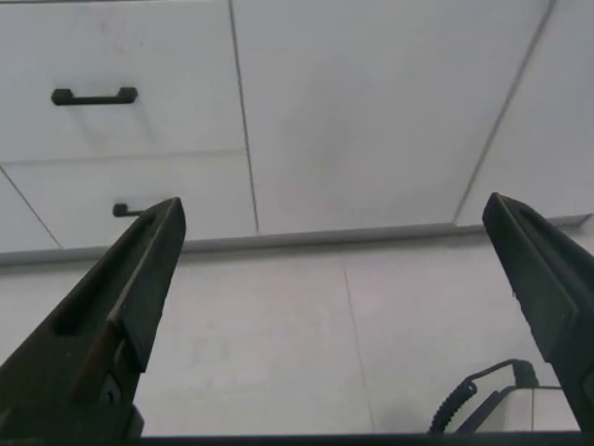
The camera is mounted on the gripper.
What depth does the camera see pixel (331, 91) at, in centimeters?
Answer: 55.0 centimeters.
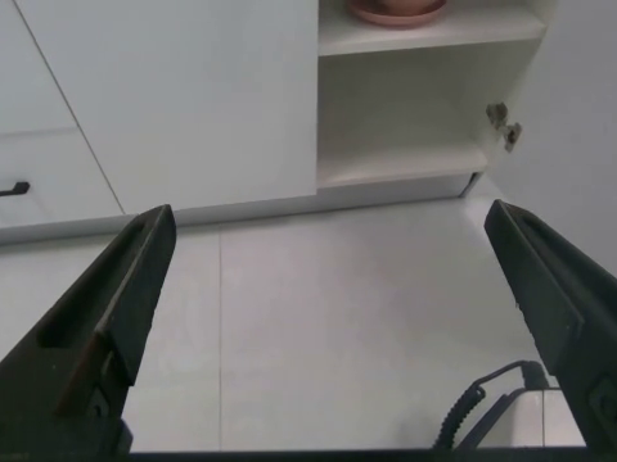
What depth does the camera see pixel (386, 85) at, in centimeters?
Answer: 105.0 centimeters.
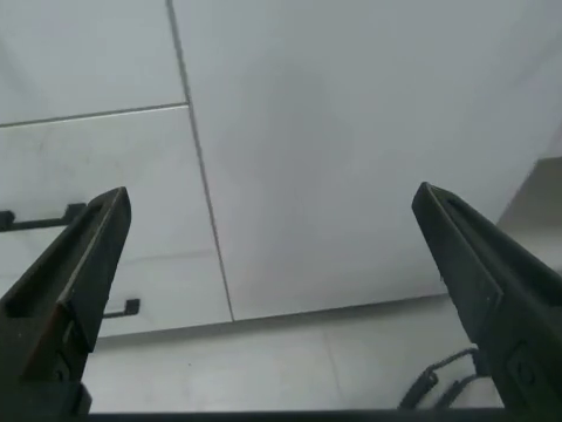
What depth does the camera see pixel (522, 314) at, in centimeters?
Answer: 8.3 centimeters.
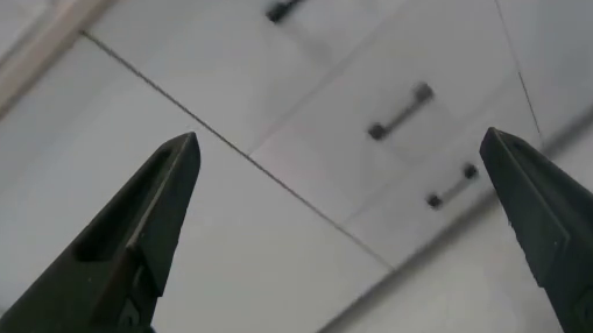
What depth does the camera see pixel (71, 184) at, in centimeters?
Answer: 43.1 centimeters.
